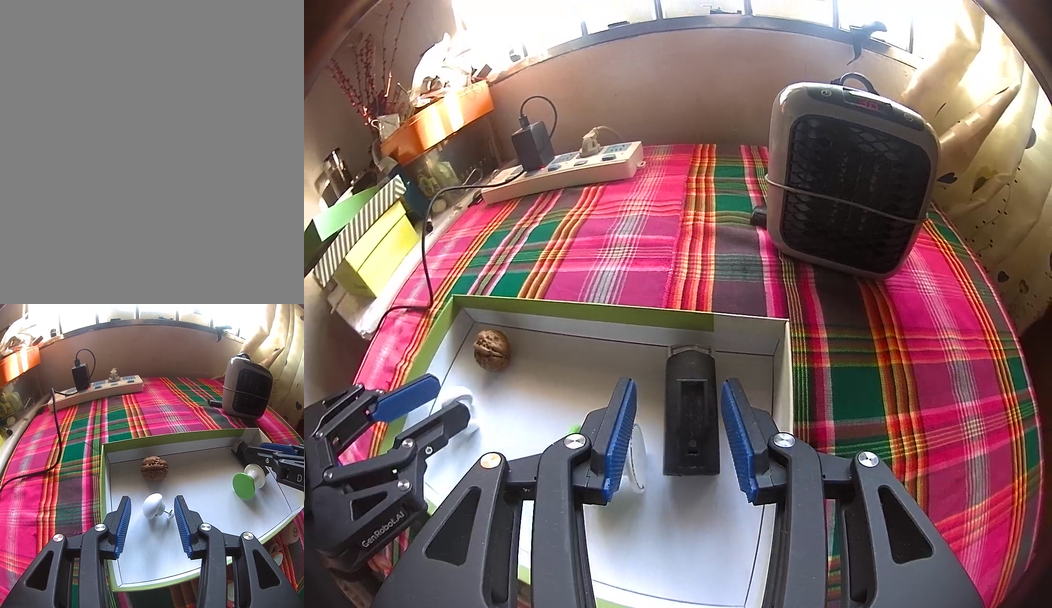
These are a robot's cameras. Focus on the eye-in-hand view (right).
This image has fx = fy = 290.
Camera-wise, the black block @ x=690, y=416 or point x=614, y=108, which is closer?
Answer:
The black block @ x=690, y=416.
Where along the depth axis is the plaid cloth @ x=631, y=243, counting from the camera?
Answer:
23.6cm.
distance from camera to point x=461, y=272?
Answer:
25.4cm.
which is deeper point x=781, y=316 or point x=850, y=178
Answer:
Point x=781, y=316.
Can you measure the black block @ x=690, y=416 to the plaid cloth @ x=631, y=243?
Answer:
16.0cm.
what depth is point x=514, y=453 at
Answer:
13.6cm.
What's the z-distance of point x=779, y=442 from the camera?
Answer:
7.6cm.
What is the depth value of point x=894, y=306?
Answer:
17.0cm.
